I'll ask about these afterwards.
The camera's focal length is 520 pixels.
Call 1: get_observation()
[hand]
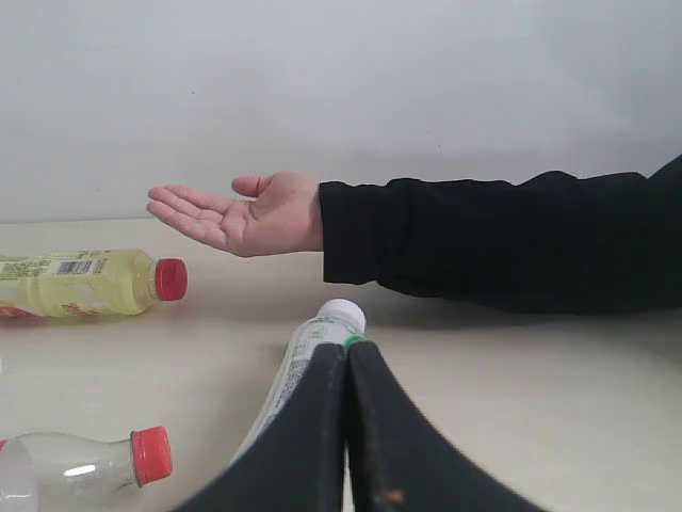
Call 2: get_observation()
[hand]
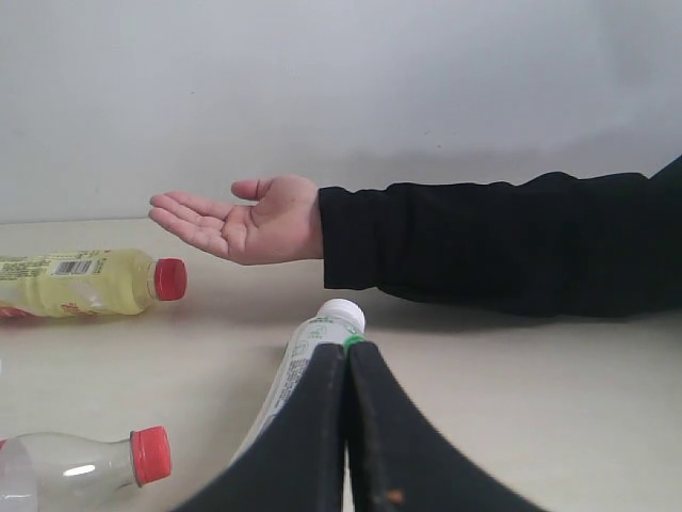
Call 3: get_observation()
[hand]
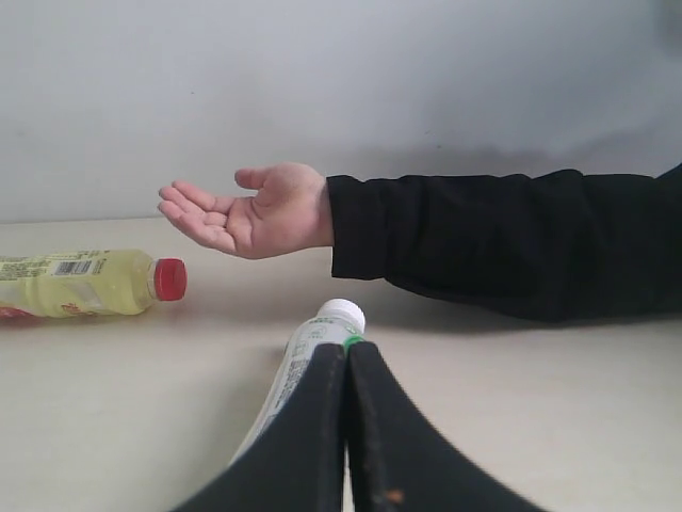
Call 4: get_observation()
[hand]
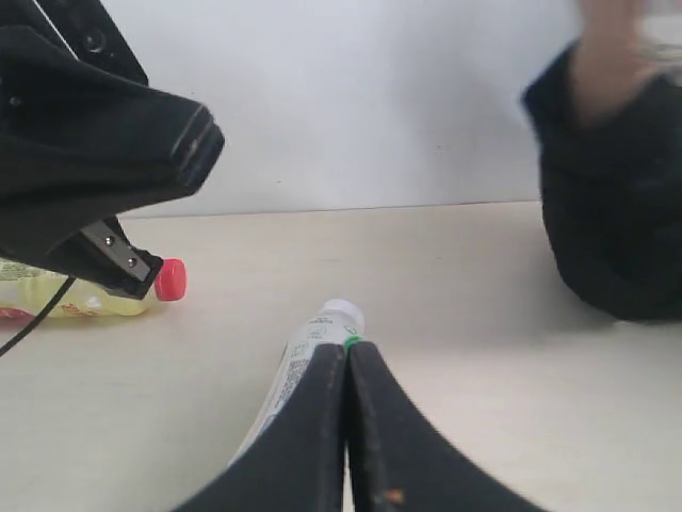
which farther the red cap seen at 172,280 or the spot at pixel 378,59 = spot at pixel 378,59
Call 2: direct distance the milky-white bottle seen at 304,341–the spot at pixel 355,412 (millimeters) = 271
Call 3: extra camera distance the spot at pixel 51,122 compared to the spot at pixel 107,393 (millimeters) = 243
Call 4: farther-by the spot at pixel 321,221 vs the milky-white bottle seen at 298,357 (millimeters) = 334
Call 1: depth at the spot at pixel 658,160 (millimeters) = 666
